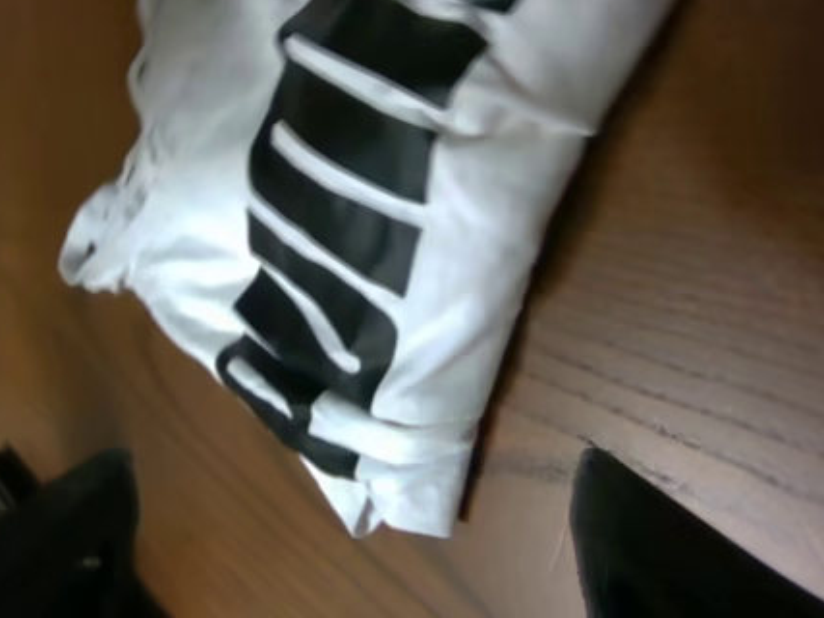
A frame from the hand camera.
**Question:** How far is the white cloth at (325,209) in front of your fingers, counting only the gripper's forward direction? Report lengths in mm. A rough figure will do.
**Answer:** Approximately 106 mm.

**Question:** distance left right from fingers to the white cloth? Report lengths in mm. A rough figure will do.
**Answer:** 10 mm left.

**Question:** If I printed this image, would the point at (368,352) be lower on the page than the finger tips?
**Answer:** No.

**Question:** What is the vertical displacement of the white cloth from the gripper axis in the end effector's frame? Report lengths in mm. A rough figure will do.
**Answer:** Go 9 mm up.

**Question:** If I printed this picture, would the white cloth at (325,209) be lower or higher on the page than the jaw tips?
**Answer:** The white cloth at (325,209) is higher in the picture.

